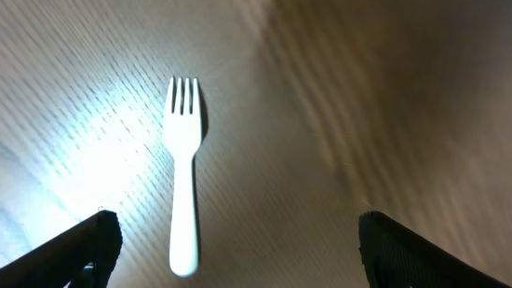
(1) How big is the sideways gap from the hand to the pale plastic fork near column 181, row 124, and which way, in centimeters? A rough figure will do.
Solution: 4 cm left
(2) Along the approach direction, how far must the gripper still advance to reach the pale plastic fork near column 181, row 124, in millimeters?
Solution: 111 mm
